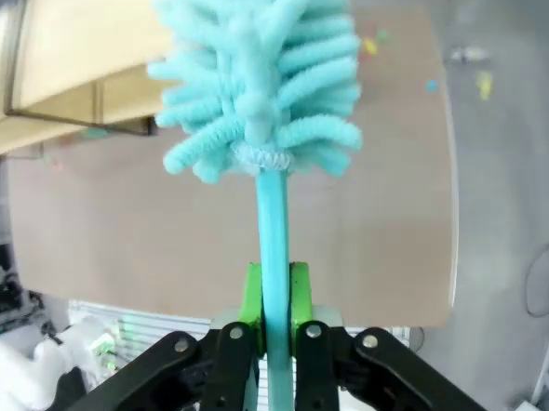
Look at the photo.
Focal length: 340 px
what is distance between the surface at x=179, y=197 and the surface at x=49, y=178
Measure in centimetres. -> Roughly 42.8 cm.
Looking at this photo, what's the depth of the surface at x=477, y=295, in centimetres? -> Roughly 127.3 cm.
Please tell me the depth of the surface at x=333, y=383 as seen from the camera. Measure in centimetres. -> Roughly 8.0 cm.
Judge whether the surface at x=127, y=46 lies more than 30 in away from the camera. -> No.
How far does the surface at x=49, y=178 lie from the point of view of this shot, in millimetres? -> Roughly 769 mm.
